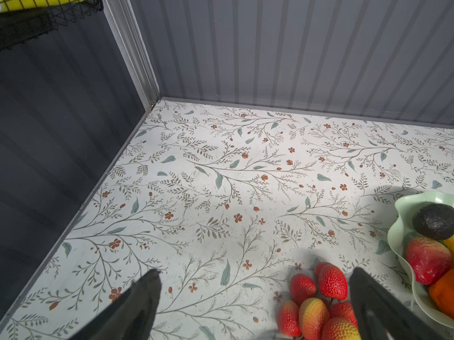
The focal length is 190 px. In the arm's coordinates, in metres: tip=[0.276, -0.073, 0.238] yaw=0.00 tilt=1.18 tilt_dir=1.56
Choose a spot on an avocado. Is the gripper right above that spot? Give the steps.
Avocado: pixel (436, 220)
Where the gripper would land: (245, 323)
Gap right in the picture ≈ 0.278 m
Gap up in the picture ≈ 0.107 m
Picture right, in the arm's axes = (cos(yaw), sin(yaw)) = (cos(0.00), sin(0.00)) = (1.000, 0.000)
Picture up, in the arm's axes = (-sin(yaw), cos(yaw)) = (0.000, 1.000)
Move = gap right * picture right + gap up * picture up = 0.278 * (1.000, 0.000) + 0.107 * (0.000, 1.000) = (0.278, 0.107) m
New position = tip + move = (0.276, -0.073) + (0.278, 0.107) = (0.554, 0.034) m
Distance to move = sqrt(0.278^2 + 0.107^2) = 0.298 m
Lined up (within 0.02 m)? 0.298 >= 0.02, so no
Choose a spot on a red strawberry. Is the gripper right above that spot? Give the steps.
Red strawberry: pixel (332, 286)
Where the gripper would land: (245, 323)
Gap right in the picture ≈ 0.109 m
Gap up in the picture ≈ 0.030 m
Picture right, in the arm's axes = (cos(yaw), sin(yaw)) = (cos(0.00), sin(0.00)) = (1.000, 0.000)
Picture up, in the arm's axes = (-sin(yaw), cos(yaw)) = (0.000, 1.000)
Move = gap right * picture right + gap up * picture up = 0.109 * (1.000, 0.000) + 0.030 * (0.000, 1.000) = (0.109, 0.030) m
New position = tip + move = (0.276, -0.073) + (0.109, 0.030) = (0.385, -0.043) m
Distance to move = sqrt(0.109^2 + 0.030^2) = 0.113 m
Lined up (within 0.02 m)? 0.113 >= 0.02, so no
